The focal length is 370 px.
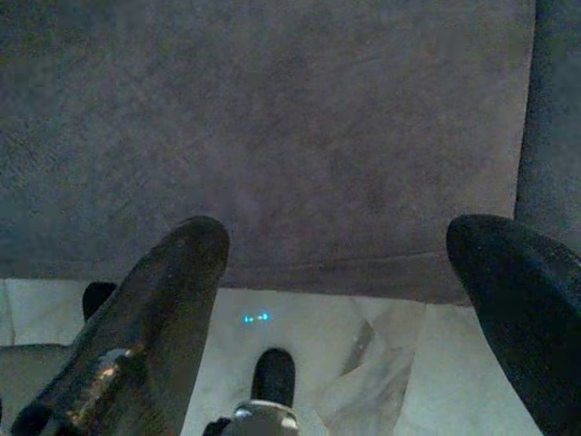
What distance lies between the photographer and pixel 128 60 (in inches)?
9.10

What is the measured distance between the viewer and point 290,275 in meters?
0.290

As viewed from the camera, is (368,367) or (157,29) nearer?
(157,29)

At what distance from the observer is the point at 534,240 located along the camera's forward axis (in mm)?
76

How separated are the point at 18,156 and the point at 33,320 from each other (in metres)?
0.553

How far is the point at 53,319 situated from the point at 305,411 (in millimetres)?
477

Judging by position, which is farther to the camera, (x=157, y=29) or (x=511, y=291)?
(x=157, y=29)

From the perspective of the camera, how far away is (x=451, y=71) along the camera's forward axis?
0.829 ft

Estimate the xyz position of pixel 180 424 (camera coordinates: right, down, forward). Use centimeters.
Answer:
(-2.3, 4.5, 7.6)

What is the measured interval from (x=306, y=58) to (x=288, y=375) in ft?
1.793

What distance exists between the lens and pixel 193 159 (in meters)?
0.240

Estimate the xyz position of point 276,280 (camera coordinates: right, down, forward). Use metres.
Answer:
(-0.011, 0.056, 0.294)

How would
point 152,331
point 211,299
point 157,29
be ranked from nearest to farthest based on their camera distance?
point 152,331, point 211,299, point 157,29

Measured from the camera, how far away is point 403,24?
245mm

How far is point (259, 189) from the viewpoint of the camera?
0.248m

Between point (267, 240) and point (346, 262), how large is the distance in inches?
2.51

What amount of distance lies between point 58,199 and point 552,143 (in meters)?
0.347

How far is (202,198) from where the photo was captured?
0.248m

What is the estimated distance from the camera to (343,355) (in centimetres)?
65.6

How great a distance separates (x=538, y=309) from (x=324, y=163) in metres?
0.188

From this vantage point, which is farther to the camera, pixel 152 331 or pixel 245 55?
pixel 245 55

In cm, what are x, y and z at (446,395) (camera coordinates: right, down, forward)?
(27.7, 33.1, 64.7)

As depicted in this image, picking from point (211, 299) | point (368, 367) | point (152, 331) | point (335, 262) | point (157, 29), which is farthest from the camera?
point (368, 367)
